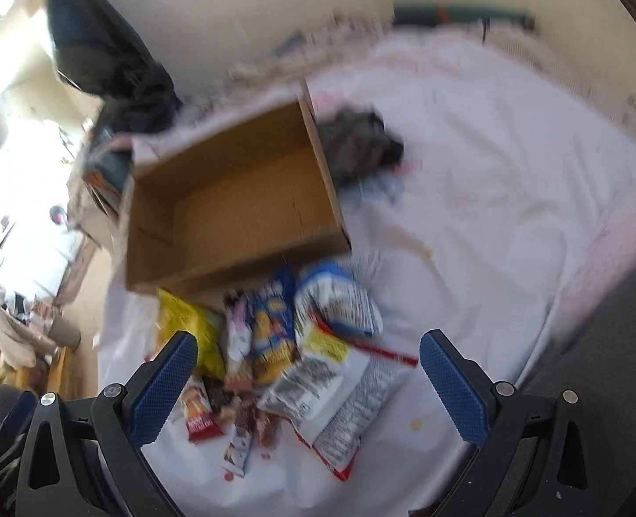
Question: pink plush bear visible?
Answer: No

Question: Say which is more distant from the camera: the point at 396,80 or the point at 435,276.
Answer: point at 396,80

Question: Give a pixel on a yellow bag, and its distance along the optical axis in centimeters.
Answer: 188,324, 25.8 cm

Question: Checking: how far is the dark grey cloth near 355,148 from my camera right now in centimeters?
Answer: 37.3

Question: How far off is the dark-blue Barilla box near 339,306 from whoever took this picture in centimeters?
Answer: Not visible

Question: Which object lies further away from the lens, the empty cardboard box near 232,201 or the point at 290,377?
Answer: empty cardboard box near 232,201

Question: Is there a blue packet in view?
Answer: Yes

